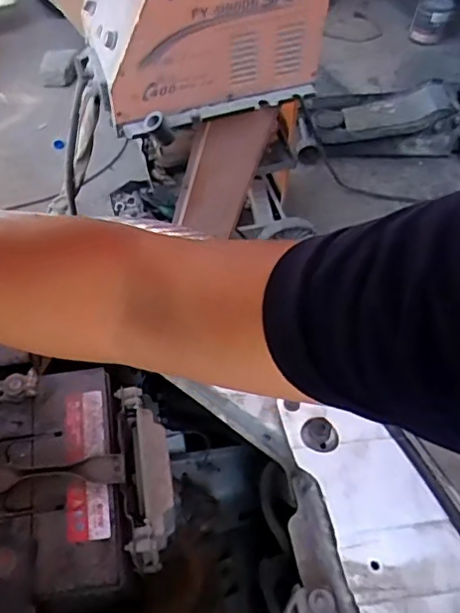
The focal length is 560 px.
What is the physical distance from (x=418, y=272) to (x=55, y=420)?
1.519 feet

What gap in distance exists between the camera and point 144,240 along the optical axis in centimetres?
33.8

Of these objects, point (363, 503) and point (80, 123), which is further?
point (80, 123)

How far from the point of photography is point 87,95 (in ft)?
4.271

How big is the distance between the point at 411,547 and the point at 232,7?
1.029 m

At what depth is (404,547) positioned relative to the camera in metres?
0.549

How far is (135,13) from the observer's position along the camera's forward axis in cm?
112.4

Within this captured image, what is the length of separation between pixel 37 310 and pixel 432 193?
1.927 meters

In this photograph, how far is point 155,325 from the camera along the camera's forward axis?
1.052 ft

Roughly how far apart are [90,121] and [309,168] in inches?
35.89

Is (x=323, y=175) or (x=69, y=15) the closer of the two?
(x=323, y=175)

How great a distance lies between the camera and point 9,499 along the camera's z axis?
1.739ft

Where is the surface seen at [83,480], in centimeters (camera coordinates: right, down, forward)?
(-14.6, 17.3, 54.2)

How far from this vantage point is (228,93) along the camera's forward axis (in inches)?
50.45

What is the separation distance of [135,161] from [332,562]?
1721 mm

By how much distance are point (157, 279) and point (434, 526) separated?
40.8 cm

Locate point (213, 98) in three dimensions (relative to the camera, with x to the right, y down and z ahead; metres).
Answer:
(-0.042, -0.464, 1.280)

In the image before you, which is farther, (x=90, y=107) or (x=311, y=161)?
(x=311, y=161)

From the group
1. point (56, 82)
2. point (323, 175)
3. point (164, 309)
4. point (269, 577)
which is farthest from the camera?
point (56, 82)

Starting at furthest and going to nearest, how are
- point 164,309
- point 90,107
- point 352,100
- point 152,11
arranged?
point 352,100, point 90,107, point 152,11, point 164,309

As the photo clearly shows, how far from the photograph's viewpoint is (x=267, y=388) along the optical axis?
30.9 cm

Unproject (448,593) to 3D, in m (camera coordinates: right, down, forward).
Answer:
(0.193, 0.257, 0.525)

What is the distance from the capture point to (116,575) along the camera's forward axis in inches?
19.52
